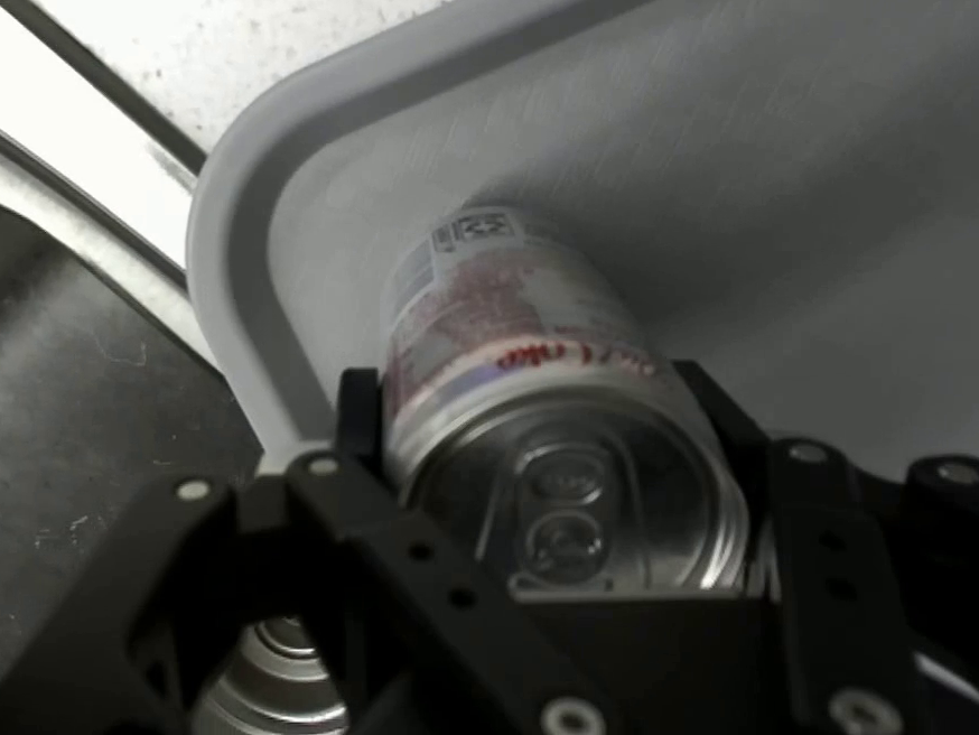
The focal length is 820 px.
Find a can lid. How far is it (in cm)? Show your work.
Location: (588, 501)
Opposite edges: (412, 497), (735, 488)
Size in the image = sqrt((735 - 412)^2 + (497 - 488)^2) = 323 px
True size ≈ 5.1 cm
Distance from the camera = focal length * true size / size in the image = 820 * 5.1 / 323 = 12.9 cm
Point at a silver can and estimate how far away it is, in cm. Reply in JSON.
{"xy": [553, 447], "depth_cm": 13.0}
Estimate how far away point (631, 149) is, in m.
0.221
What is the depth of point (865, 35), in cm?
20.9
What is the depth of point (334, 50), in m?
0.219
